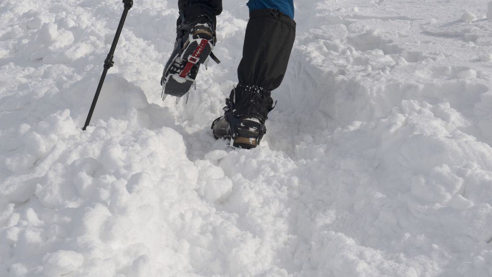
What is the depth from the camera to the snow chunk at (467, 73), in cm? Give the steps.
Opposite edges: (456, 74), (476, 74)
Real span parallel to the image plane ≈ 11.2 cm
Apparent span = 476 − 456 = 20 px
Focal length ≈ 390 px
Depth = focal length × real span ÷ apparent span = 390 × 11.2 ÷ 20 = 218.4 cm
